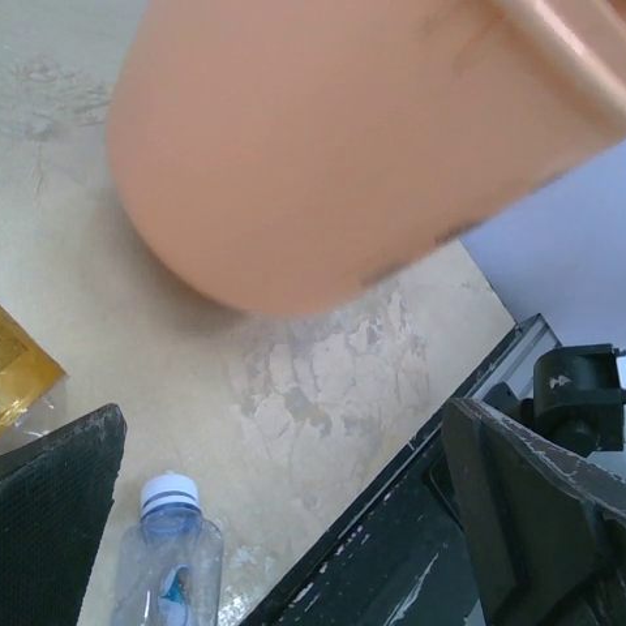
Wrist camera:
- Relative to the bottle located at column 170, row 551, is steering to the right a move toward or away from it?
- Away from.
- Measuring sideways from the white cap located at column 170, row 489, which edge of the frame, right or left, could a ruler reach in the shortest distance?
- Left.
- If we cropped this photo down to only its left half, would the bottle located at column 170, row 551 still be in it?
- Yes.
